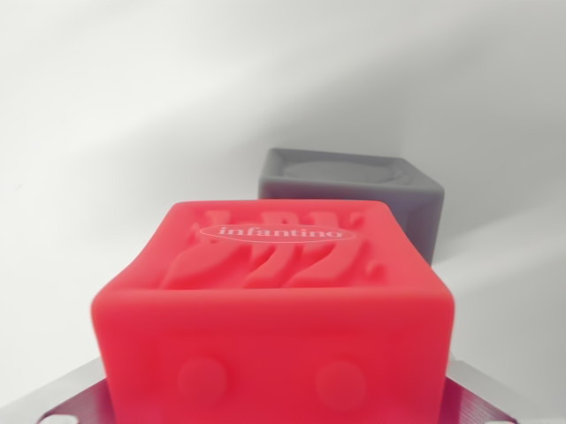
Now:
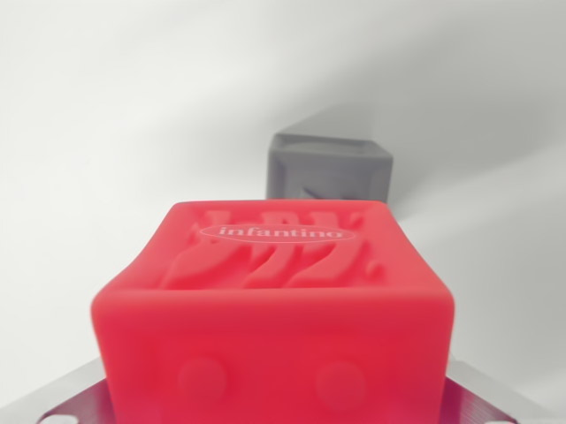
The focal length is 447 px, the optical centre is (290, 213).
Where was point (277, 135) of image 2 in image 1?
[274, 151]
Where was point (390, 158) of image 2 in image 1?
[440, 191]
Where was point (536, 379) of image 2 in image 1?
out of view
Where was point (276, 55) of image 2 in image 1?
[271, 41]
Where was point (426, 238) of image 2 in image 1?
[471, 286]
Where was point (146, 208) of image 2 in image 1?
[98, 247]
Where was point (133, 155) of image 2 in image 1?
[78, 177]
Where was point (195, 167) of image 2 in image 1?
[163, 193]
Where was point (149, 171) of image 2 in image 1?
[101, 199]
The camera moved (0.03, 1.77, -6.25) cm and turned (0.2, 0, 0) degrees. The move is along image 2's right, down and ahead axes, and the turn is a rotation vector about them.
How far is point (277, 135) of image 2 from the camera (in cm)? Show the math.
Same point in image 1: (274, 151)
Lens distortion: small
Without the rotation = (274, 151) rotated by (-0.2, 0, 0) degrees = (274, 153)
Shift in y = 153 - 135 = 18 px
Pixels from centre = 153 - 213 = -60 px
Depth = (focal length * move down - pixels from centre * move ahead) / shift = (447 * 1.77 - (-60) * (-6.25)) / 18 = (791.19 - 375) / 18 = 416.19 / 18 = 23.1 cm
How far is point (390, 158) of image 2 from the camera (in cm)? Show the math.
Same point in image 1: (440, 191)
Lens distortion: small
Without the rotation = (440, 191) rotated by (-0.2, 0, 0) degrees = (440, 193)
Shift in x = 440 - 390 = 50 px
Pixels from centre = 440 - 290 = 150 px
Depth = (focal length * move right - pixels from centre * move ahead) / shift = (447 * 0.03 - 150 * (-6.25)) / 50 = (13.41 - (-937.5)) / 50 = 950.91 / 50 = 19.0 cm
